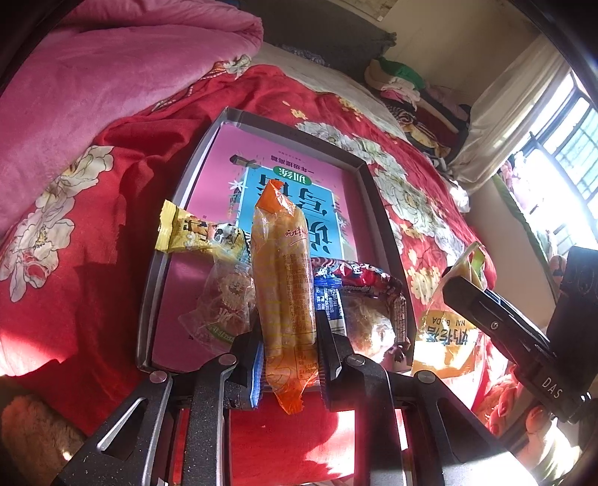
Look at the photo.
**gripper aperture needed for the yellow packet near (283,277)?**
~1 in.

